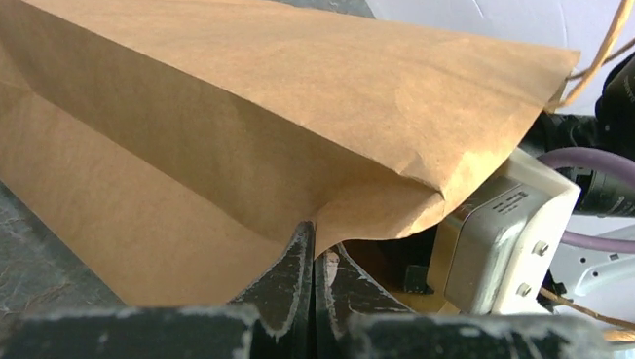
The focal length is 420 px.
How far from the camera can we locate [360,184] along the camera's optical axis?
125 millimetres

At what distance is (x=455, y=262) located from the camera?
0.487 feet

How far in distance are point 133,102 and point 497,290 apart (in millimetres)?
165

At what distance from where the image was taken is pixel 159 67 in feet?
0.535

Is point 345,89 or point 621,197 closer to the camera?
point 345,89

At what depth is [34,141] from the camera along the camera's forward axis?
24.8cm

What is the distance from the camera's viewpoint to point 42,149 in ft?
0.805

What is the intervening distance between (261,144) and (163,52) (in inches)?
2.48

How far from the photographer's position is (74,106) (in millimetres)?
222

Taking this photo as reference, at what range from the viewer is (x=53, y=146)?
0.240m

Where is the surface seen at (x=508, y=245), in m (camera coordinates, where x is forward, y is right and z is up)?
(0.137, 0.062, -0.022)

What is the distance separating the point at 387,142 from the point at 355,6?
29.83 inches

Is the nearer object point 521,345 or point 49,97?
point 521,345

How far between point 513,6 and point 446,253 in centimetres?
74.0

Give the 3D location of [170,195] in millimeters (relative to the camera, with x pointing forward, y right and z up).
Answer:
(192, -67, -7)

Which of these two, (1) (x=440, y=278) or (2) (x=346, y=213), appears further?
(1) (x=440, y=278)

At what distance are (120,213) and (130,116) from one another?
53 millimetres

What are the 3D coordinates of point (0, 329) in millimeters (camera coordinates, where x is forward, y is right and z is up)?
(255, -193, -91)

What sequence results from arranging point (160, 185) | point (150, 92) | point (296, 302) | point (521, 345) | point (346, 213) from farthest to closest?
1. point (160, 185)
2. point (150, 92)
3. point (346, 213)
4. point (296, 302)
5. point (521, 345)

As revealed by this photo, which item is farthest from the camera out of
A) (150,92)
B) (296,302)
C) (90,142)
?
(90,142)

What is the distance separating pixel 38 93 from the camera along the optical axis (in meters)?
0.240

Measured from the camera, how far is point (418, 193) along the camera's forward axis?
114 mm

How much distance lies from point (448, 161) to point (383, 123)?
0.026 metres
